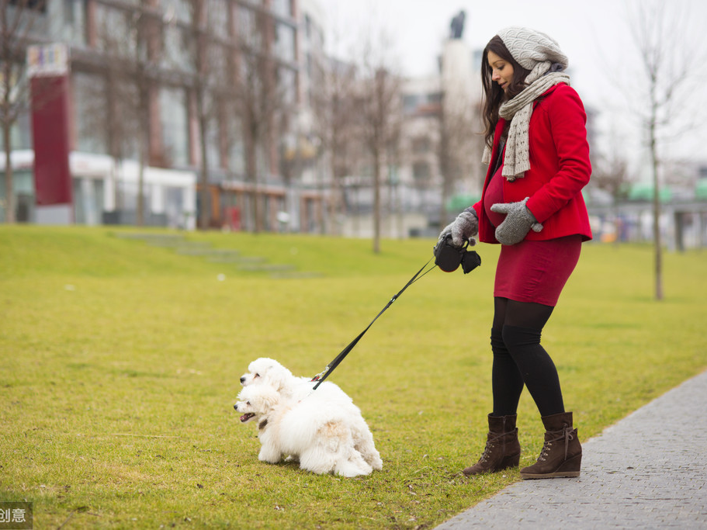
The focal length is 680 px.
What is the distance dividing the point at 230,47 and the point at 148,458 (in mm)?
24855

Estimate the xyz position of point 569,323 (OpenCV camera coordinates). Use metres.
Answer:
(3.95, 1.06, 12.48)

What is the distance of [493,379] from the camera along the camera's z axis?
3867 mm

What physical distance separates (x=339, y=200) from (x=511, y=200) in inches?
2248

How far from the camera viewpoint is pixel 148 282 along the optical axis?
14.4 metres

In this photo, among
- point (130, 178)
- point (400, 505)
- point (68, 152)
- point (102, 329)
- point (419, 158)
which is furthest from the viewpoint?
point (419, 158)

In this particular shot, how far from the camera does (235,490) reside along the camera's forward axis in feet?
11.2

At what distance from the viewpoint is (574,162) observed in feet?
11.1

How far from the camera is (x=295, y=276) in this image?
60.2 ft

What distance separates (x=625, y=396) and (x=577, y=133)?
151 inches

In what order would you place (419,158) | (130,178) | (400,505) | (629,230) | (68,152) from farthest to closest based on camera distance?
(629,230) → (419,158) → (130,178) → (68,152) → (400,505)

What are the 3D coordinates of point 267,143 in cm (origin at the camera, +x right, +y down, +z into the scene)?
(-481, -676, 3817)

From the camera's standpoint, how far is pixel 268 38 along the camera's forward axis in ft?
88.3

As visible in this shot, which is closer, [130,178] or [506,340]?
[506,340]

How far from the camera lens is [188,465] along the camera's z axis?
3871mm

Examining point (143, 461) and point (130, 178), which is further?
point (130, 178)

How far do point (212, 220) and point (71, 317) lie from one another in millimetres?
31631

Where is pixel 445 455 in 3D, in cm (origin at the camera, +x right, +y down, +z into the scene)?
(57, 120, 428)

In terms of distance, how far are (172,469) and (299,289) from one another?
36.8 feet

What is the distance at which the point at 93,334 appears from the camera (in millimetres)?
8797

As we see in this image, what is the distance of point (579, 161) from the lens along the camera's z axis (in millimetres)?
3402

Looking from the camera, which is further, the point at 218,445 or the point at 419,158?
the point at 419,158

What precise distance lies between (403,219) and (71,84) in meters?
28.5
